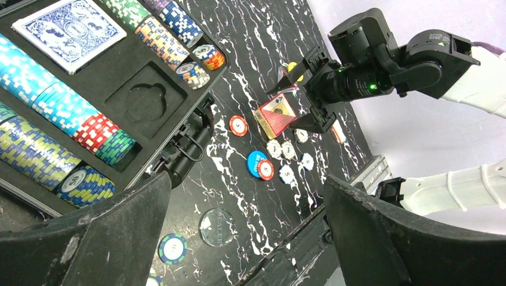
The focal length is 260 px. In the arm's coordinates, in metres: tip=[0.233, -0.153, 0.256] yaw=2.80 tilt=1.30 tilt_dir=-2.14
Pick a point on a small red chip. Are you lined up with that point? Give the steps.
Small red chip: at (237, 124)
Spot straight below the gripper: (125, 209)
Gap right in the picture ≈ 0.168 m
Gap up in the picture ≈ 0.163 m
Picture right, in the arm's axes = (cos(yaw), sin(yaw)) = (cos(2.80), sin(2.80)) = (-0.942, 0.335)
Picture up, in the arm's axes = (-sin(yaw), cos(yaw)) = (-0.335, -0.942)
Move = gap right * picture right + gap up * picture up = 0.168 * (-0.942, 0.335) + 0.163 * (-0.335, -0.942) = (-0.213, -0.097) m
Target = tip + move = (0.233, -0.153) + (-0.213, -0.097) = (0.020, -0.250) m
Distance to move = sqrt((-0.213)^2 + (-0.097)^2) = 0.234 m
Lined up (within 0.02 m)? 0.234 >= 0.02, so no
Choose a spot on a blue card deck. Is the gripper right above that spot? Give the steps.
Blue card deck: at (71, 29)
Spot straight below the gripper: (125, 209)
Gap right in the picture ≈ -0.103 m
Gap up in the picture ≈ 0.183 m
Picture right, in the arm's axes = (cos(yaw), sin(yaw)) = (cos(2.80), sin(2.80)) = (-0.942, 0.335)
Picture up, in the arm's axes = (-sin(yaw), cos(yaw)) = (-0.335, -0.942)
Move = gap right * picture right + gap up * picture up = -0.103 * (-0.942, 0.335) + 0.183 * (-0.335, -0.942) = (0.036, -0.207) m
Target = tip + move = (0.233, -0.153) + (0.036, -0.207) = (0.269, -0.360) m
Distance to move = sqrt(0.036^2 + (-0.207)^2) = 0.210 m
Lined up (within 0.02 m)? 0.210 >= 0.02, so no
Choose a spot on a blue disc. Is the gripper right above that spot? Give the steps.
Blue disc: at (257, 156)
Spot straight below the gripper: (125, 209)
Gap right in the picture ≈ 0.214 m
Gap up in the picture ≈ 0.110 m
Picture right, in the arm's axes = (cos(yaw), sin(yaw)) = (cos(2.80), sin(2.80)) = (-0.942, 0.335)
Picture up, in the arm's axes = (-sin(yaw), cos(yaw)) = (-0.335, -0.942)
Move = gap right * picture right + gap up * picture up = 0.214 * (-0.942, 0.335) + 0.110 * (-0.335, -0.942) = (-0.238, -0.032) m
Target = tip + move = (0.233, -0.153) + (-0.238, -0.032) = (-0.005, -0.185) m
Distance to move = sqrt((-0.238)^2 + (-0.032)^2) = 0.240 m
Lined up (within 0.02 m)? 0.240 >= 0.02, so no
